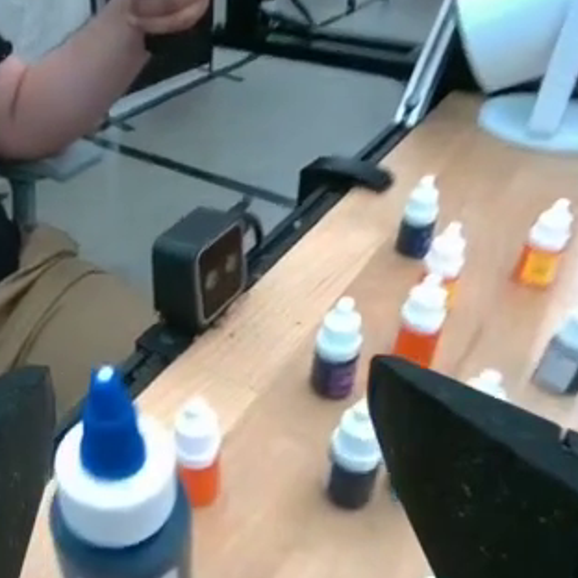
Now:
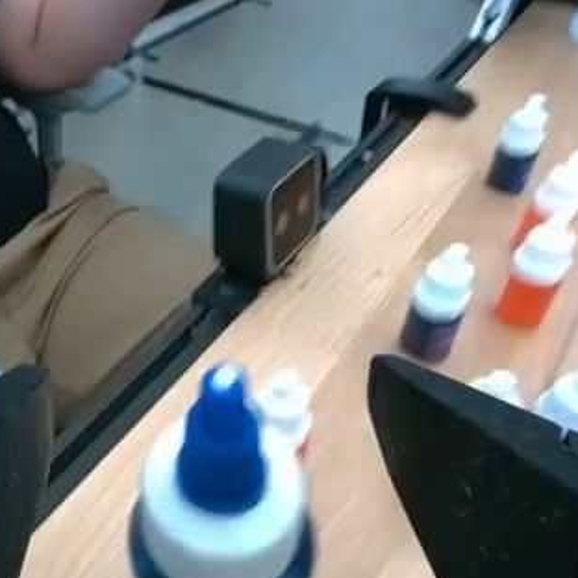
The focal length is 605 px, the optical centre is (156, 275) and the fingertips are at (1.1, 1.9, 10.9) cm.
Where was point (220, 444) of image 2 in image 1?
[104, 422]
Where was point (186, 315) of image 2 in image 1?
[129, 360]
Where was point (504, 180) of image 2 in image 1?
[409, 246]
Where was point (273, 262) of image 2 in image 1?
[203, 314]
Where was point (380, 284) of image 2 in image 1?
[298, 333]
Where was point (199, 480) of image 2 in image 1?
[95, 452]
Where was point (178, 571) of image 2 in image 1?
[84, 525]
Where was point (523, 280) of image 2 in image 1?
[410, 330]
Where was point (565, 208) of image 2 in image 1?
[444, 269]
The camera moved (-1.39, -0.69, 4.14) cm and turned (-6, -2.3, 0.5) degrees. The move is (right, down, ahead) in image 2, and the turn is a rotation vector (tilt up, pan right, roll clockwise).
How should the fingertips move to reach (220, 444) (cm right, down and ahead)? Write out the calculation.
Same point in image 1: (104, 422)
Lens distortion: small
Without the rotation = (104, 422) rotated by (6, 2.3, -0.5) degrees = (130, 356)
Shift in x = 130 - 220 = -90 px
Pixels from centre = 130 - 156 = -26 px
Depth = (focal length * move right - pixels from centre * move ahead) / shift = (605 * (-1.39) - (-26) * 4.14) / (-90) = (-840.95 - (-107.64)) / (-90) = -733.31 / (-90) = 8.1 cm
Right of the camera = (x - centre x) * depth / focal length = (220 - 156) * 8.1 / 605 = 0.9 cm
Down from the camera = (y - centre y) * depth / focal length = (444 - 275) * 8.1 / 605 = 2.3 cm
Offset = (right, down, depth) - fingertips = (0.9, 2.3, 8.1) - (1.1, 1.9, 10.9) = (-0.2, 0.4, -2.8) cm
Between the fingers? maybe
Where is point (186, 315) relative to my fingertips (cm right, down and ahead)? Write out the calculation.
Same point in image 1: (129, 360)
Lens distortion: small
Without the rotation = (129, 360) rotated by (6, 2.3, -0.5) degrees = (154, 296)
Shift in x = 154 - 186 = -32 px
Pixels from centre = 154 - 156 = -2 px
Depth = (focal length * move right - pixels from centre * move ahead) / shift = (605 * (-1.39) - (-2) * 4.14) / (-32) = (-840.95 - (-8.28)) / (-32) = -832.67 / (-32) = 26.0 cm
Right of the camera = (x - centre x) * depth / focal length = (186 - 156) * 26.0 / 605 = 1.3 cm
Down from the camera = (y - centre y) * depth / focal length = (315 - 275) * 26.0 / 605 = 1.7 cm
Offset = (right, down, depth) - fingertips = (1.3, 1.7, 26.0) - (1.1, 1.9, 10.9) = (0.2, -0.2, 15.1) cm
Between the fingers? no
